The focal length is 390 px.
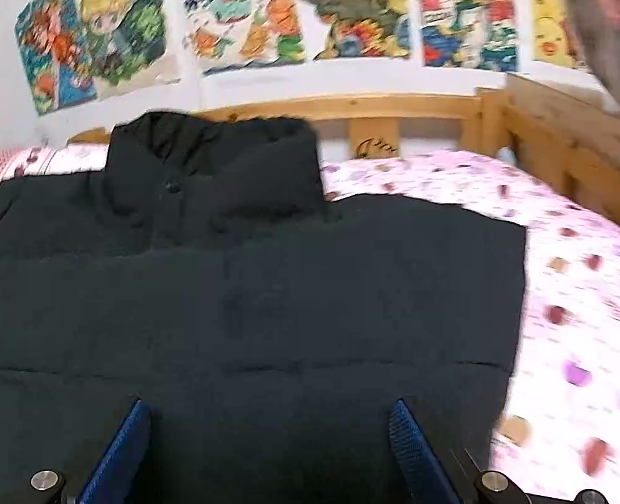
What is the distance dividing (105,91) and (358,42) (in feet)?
2.150

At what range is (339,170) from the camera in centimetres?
44.9

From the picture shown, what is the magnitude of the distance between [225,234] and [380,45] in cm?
70.9

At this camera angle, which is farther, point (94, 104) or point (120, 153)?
point (94, 104)

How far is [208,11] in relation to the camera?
0.765 metres

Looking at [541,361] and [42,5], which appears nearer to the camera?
[541,361]

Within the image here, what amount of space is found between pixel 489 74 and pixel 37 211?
37.25 inches

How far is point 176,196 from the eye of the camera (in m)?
0.343

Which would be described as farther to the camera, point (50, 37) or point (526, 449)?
point (50, 37)

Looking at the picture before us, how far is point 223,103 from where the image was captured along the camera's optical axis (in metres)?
0.893

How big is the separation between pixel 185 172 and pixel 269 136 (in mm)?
91

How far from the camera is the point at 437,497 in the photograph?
0.071 metres

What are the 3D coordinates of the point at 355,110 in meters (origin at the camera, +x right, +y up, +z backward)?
(0.108, 0.320, -0.833)

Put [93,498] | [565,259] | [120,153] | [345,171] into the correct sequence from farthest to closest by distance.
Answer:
[345,171]
[120,153]
[565,259]
[93,498]

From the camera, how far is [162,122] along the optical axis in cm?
36.4

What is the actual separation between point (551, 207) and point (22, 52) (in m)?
1.284

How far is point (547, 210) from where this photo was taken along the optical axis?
340 millimetres

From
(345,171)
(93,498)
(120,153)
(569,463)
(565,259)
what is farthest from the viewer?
(345,171)

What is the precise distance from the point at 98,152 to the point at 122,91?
22.39 inches

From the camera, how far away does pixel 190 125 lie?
1.249 ft

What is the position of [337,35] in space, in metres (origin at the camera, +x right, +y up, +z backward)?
(0.075, 0.499, -0.790)

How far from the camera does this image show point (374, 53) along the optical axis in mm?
807

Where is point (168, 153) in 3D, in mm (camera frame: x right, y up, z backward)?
(-138, 101, -360)
